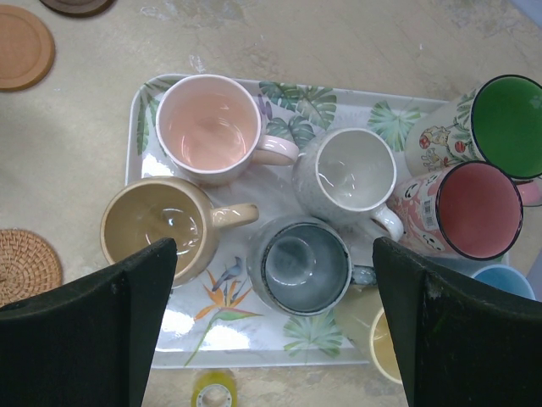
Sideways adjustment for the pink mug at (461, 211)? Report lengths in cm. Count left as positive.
-19.9

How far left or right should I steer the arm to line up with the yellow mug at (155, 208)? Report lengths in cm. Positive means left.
11.7

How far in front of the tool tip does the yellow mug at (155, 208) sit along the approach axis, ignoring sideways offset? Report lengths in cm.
12.1

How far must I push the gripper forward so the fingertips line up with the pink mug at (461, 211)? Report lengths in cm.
13.6

